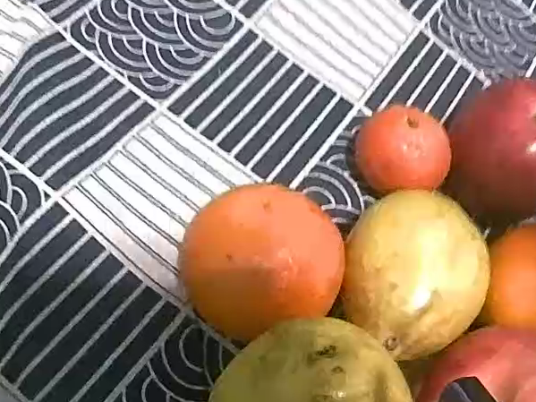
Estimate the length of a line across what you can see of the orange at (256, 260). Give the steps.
Real span ≈ 6.1 cm
Edge pixels: (183, 285), (339, 232)
Span in the image = sqrt((339 - 183)^2 + (285 - 232)^2) = 165 px
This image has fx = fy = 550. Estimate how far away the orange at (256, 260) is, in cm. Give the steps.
Distance = focal length * real span / span in the image = 550 * 6.1 / 165 = 20.3 cm
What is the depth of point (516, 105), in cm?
22.6
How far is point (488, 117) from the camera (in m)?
0.232
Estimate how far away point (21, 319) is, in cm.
20.9
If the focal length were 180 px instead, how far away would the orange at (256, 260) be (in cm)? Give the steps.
Distance = focal length * real span / span in the image = 180 * 6.1 / 165 = 6.7 cm
